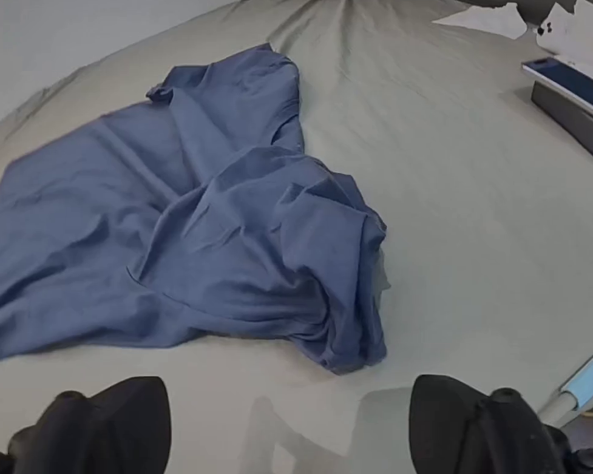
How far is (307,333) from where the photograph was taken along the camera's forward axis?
0.191 m

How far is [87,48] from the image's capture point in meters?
1.053

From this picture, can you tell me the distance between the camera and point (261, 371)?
197 millimetres

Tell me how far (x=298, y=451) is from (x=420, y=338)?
93 millimetres

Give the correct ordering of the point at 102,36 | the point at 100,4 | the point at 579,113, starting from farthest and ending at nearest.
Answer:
1. the point at 102,36
2. the point at 100,4
3. the point at 579,113

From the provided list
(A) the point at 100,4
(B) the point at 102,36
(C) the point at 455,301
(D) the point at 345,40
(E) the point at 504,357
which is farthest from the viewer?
(B) the point at 102,36

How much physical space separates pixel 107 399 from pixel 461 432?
9.5cm

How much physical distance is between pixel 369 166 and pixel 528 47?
1.277 feet

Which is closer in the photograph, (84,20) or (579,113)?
(579,113)

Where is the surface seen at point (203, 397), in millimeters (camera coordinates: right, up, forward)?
(-57, -98, 191)

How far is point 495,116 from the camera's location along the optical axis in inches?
11.94

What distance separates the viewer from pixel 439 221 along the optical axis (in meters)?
0.237

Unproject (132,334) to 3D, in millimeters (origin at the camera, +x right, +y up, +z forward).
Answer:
(-121, -72, 229)

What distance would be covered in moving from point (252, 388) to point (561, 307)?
0.196 metres

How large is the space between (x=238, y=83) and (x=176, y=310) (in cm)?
35.7

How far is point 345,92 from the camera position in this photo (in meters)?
0.396

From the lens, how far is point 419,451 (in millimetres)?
94

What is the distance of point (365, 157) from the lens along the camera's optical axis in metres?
0.303

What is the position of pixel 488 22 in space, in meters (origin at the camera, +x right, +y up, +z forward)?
(0.349, 0.385, 0.480)

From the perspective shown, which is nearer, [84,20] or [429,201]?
[429,201]

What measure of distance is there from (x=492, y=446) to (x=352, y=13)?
798 mm

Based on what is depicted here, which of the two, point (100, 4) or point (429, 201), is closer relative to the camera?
point (429, 201)

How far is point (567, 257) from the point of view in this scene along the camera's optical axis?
18.9cm
